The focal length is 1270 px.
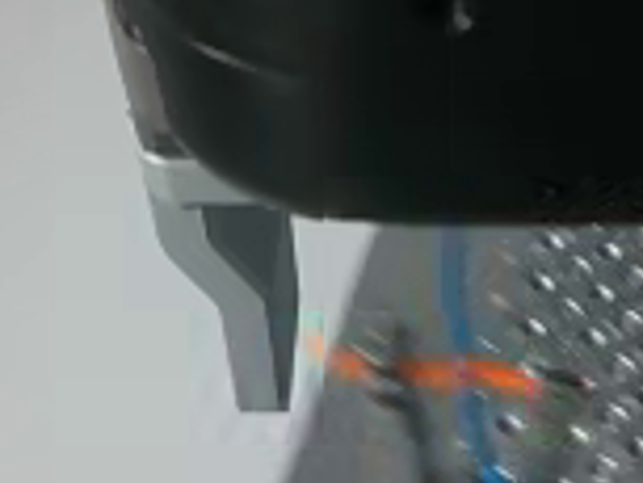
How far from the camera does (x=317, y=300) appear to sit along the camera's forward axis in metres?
0.44

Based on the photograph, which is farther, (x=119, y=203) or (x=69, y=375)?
(x=119, y=203)

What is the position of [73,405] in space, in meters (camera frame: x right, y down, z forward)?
(-0.080, 0.054, 0.421)

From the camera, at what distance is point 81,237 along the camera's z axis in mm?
483

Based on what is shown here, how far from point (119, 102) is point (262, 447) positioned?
0.20m

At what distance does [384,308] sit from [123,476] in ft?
0.33

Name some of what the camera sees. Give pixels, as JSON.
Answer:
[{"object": "orange clip", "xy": [443, 380]}]

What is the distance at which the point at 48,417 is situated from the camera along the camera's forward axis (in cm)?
41.8

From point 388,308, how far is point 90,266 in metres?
0.12

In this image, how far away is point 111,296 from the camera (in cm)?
45.8

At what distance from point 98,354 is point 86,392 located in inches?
0.67

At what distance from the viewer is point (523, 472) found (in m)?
0.37

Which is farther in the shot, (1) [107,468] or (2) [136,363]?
(2) [136,363]

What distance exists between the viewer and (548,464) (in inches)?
14.67

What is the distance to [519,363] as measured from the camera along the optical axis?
0.40 m

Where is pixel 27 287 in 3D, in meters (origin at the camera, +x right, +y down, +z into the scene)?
(-0.104, 0.017, 0.465)

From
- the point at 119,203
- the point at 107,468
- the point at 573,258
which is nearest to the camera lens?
the point at 107,468

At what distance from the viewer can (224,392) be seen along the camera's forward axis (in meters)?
0.42
